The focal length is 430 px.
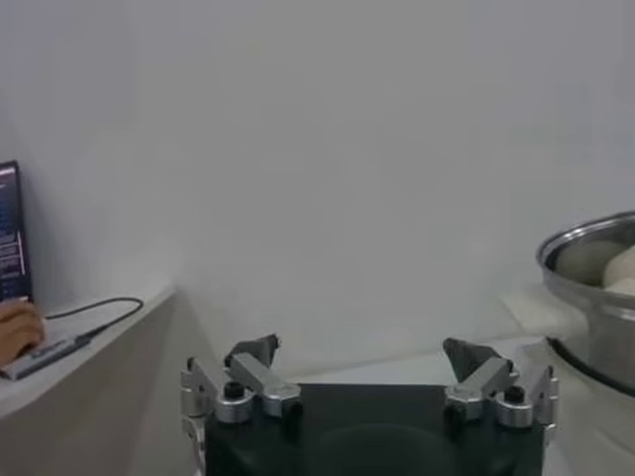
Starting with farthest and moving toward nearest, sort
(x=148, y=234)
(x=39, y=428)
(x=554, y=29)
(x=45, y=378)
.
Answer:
(x=39, y=428), (x=148, y=234), (x=554, y=29), (x=45, y=378)

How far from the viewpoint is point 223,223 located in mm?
671

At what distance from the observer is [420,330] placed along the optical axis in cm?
67.5

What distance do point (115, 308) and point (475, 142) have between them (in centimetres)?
54.9

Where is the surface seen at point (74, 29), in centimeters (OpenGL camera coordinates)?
(-35.1, 30.2, -63.7)

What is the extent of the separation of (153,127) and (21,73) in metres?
0.211

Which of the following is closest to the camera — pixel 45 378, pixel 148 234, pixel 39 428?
pixel 45 378

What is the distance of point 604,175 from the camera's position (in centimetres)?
59.6

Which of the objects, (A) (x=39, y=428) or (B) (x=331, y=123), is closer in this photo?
(B) (x=331, y=123)

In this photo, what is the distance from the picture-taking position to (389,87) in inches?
23.84

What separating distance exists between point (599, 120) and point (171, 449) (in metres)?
0.872

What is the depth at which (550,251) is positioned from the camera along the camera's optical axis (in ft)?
1.313

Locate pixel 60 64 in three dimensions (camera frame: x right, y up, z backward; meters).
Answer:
(-0.379, 0.257, -0.651)

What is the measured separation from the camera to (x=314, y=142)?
63.2cm

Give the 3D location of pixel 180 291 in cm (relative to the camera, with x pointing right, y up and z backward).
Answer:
(-22.0, -8.7, -70.2)

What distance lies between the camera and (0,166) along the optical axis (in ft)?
2.266

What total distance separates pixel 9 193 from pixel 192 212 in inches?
11.14

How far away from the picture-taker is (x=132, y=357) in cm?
73.2

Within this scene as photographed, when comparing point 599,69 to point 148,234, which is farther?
point 148,234

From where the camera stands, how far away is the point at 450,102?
601 mm

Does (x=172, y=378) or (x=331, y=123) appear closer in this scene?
(x=331, y=123)

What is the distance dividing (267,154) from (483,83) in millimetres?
329

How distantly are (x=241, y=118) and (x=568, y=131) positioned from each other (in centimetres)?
47.8
